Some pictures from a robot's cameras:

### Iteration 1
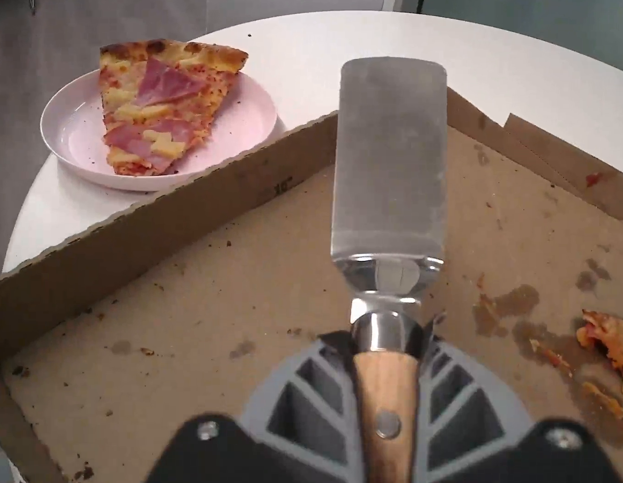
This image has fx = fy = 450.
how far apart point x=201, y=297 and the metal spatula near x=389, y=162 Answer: Around 172 millimeters
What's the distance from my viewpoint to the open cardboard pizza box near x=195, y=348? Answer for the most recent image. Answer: Around 246 millimeters

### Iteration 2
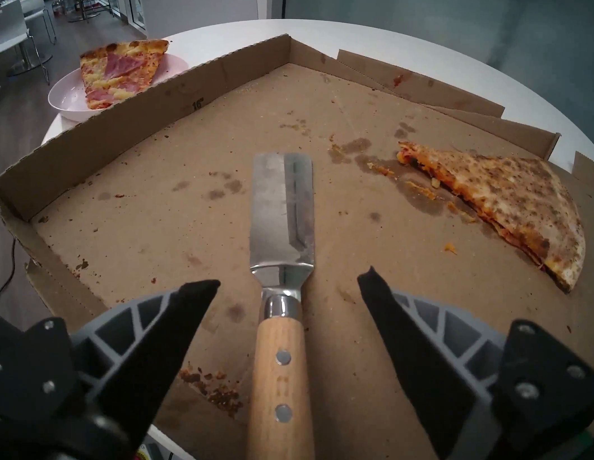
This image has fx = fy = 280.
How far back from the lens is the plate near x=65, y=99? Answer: Around 290 millimeters
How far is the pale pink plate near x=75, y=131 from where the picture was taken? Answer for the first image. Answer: Around 368 millimeters
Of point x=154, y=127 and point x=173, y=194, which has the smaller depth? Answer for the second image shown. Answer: Point x=173, y=194

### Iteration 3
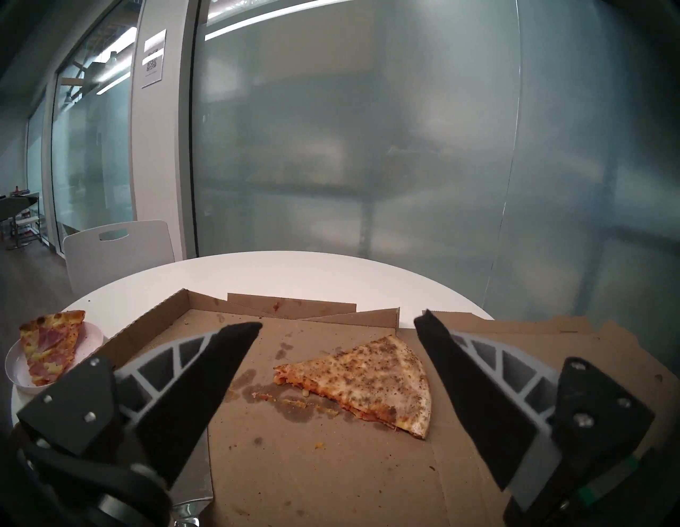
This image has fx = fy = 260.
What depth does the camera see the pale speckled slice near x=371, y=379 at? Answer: Around 321 millimeters
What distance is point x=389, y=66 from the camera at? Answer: Around 752 millimeters
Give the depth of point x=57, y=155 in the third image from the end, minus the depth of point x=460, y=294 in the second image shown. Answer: 132 millimeters
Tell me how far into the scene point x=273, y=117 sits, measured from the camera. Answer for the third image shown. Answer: Around 972 millimeters
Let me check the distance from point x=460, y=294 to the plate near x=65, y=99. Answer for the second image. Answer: Around 478 millimeters
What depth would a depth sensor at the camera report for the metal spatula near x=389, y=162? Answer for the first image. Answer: Around 133 millimeters
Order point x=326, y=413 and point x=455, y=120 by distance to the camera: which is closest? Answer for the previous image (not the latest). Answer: Point x=326, y=413
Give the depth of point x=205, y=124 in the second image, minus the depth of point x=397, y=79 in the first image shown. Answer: 137 millimeters
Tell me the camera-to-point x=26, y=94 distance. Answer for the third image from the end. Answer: Around 1786 millimeters
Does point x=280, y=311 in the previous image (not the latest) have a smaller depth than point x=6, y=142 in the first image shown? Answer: Yes
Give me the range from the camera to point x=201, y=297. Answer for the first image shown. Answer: Around 270 millimeters
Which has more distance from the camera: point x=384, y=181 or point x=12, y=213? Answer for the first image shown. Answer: Point x=12, y=213
